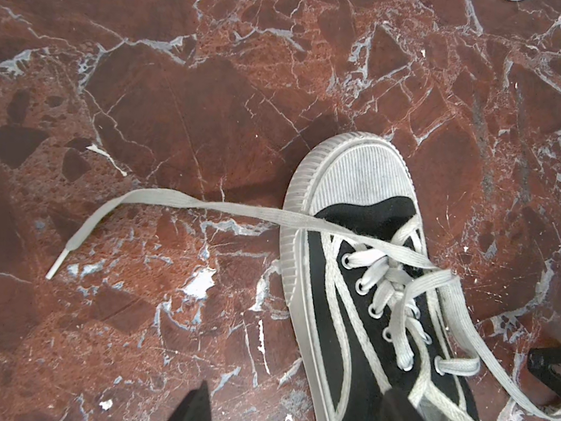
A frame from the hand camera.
the spot at column 497, row 70 distance from viewpoint: 323mm
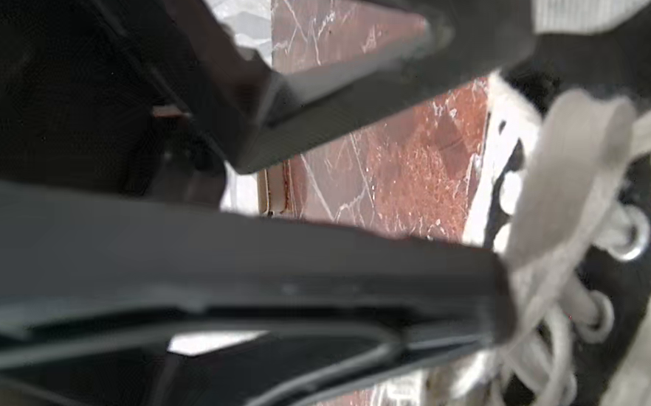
the spot at column 180, row 105 distance from viewpoint: 116mm
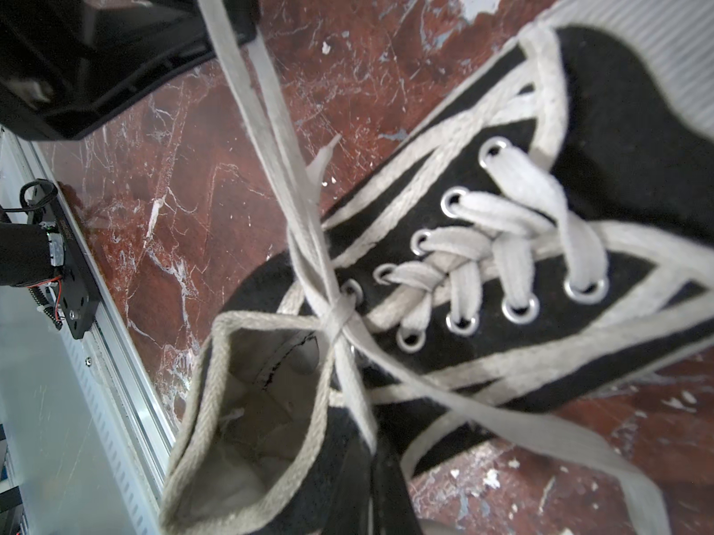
the spot at column 541, row 356 distance from viewpoint: 72mm
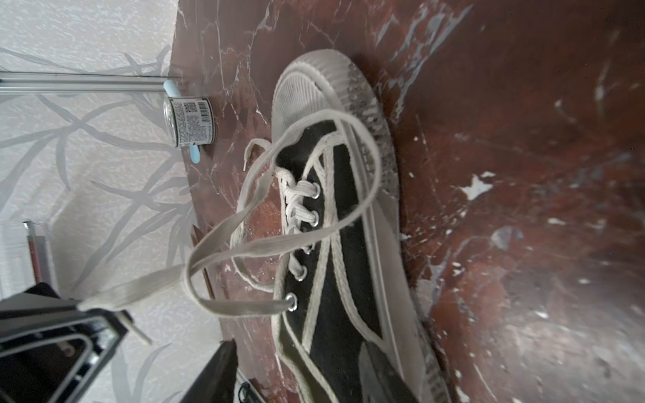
the spot at column 36, row 245 distance from viewpoint: 476mm
